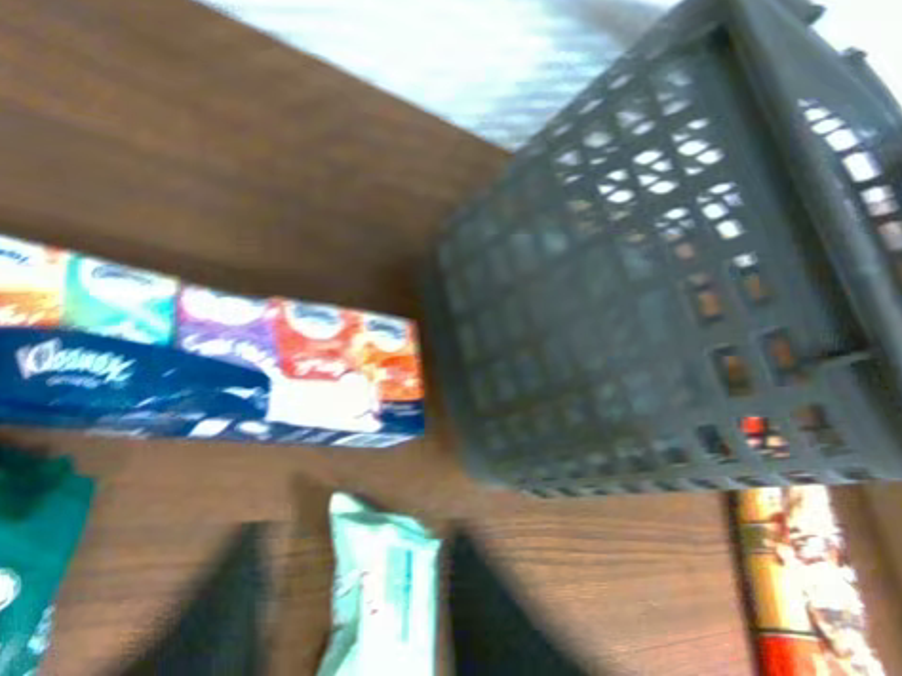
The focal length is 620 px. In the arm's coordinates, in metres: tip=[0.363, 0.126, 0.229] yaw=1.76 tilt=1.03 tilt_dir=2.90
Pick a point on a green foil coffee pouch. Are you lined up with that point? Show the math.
Green foil coffee pouch: pixel (387, 549)
Where the gripper would land if it went straight down: (56, 595)
Error right in the image ≈ 0.164 m
Error up in the image ≈ 0.029 m
Image right, in the arm's axes = (cos(yaw), sin(yaw)) = (cos(1.76), sin(1.76)) = (-0.188, 0.982)
Image up, in the arm's axes = (-sin(yaw), cos(yaw)) = (-0.982, -0.188)
Move = error right × image right + error up × image up = 0.164 × (-0.188, 0.982) + 0.029 × (-0.982, -0.188) = (-0.059, 0.156) m
Goal = tip + move = (0.363, 0.126) + (-0.059, 0.156) = (0.304, 0.282) m
Length of the move = √((-0.059)² + 0.156²) = 0.167 m
Lined up (within 0.02 m)? 0.167 ≥ 0.02, so no
